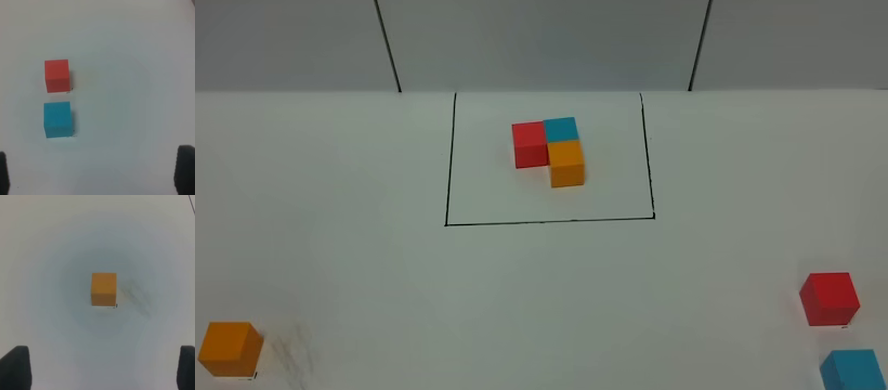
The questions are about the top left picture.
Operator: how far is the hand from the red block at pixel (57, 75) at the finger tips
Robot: 294 mm
